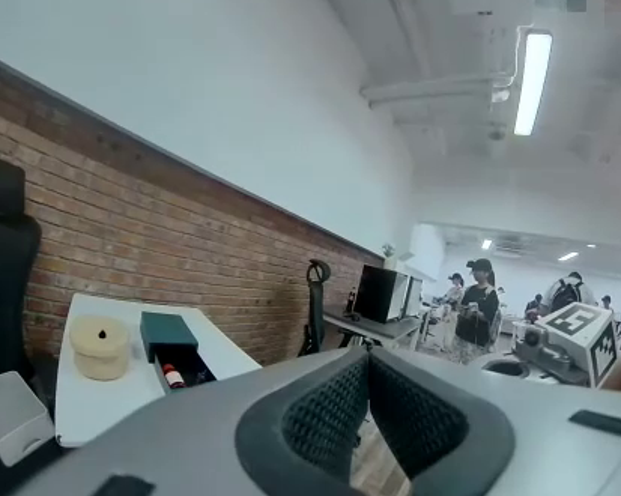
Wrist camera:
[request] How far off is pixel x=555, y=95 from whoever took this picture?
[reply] 1.169 m.
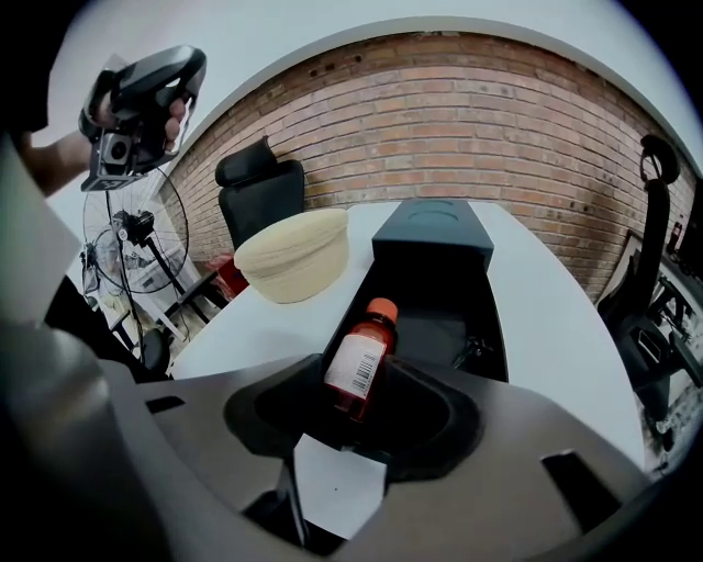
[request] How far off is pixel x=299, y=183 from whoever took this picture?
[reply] 0.649 m.
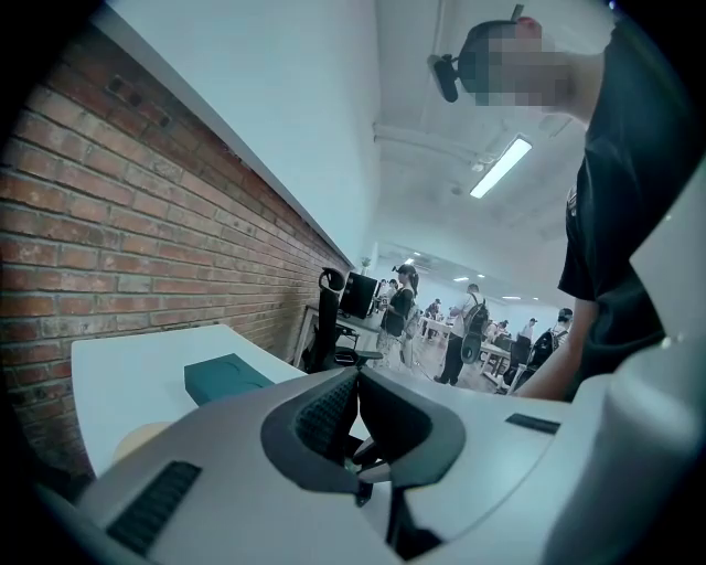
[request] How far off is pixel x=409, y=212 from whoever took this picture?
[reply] 3.146 m.
